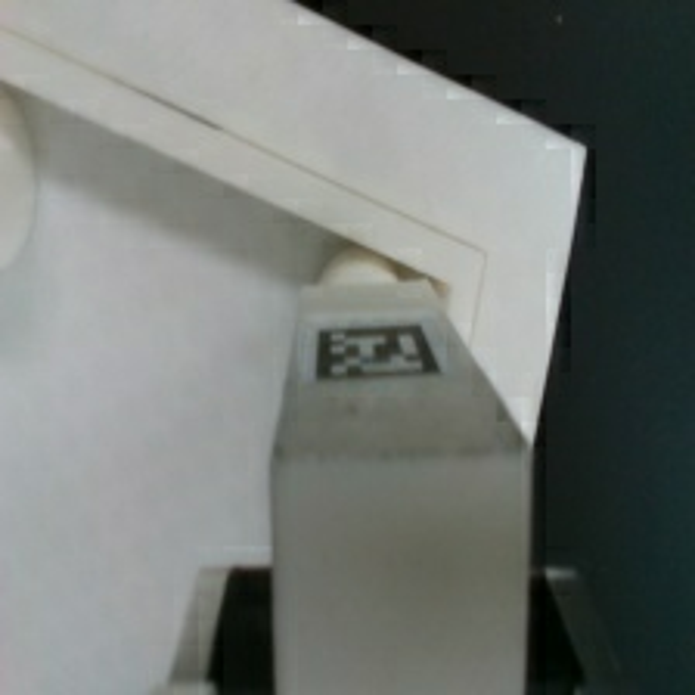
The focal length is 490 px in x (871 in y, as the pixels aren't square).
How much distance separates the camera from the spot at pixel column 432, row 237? 13 centimeters
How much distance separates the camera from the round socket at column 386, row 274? 13 centimeters
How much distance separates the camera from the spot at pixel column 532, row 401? 13 centimeters
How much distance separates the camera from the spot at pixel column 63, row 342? 15 centimeters
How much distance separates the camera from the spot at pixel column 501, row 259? 12 centimeters
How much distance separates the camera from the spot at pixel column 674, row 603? 17 centimeters
